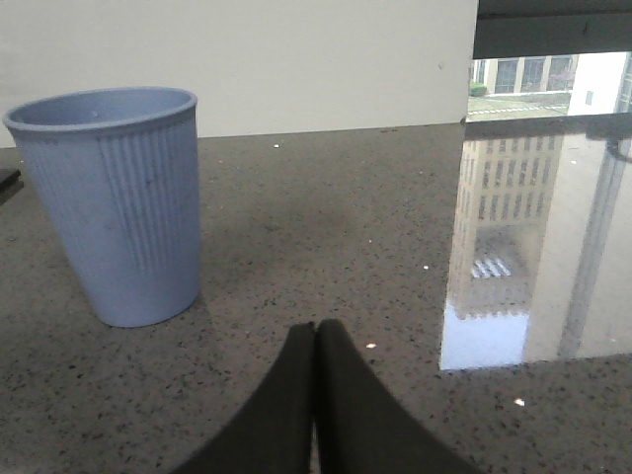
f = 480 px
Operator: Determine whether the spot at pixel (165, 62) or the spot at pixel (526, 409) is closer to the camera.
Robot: the spot at pixel (526, 409)
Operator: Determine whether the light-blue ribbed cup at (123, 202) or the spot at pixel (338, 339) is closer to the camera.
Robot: the spot at pixel (338, 339)
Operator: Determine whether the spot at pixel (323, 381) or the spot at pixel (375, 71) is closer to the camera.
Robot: the spot at pixel (323, 381)
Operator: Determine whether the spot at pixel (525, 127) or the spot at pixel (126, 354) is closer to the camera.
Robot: the spot at pixel (126, 354)
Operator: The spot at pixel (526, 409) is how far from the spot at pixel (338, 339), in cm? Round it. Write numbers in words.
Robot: thirteen centimetres
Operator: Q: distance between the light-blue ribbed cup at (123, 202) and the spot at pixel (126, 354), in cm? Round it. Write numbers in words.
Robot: seven centimetres
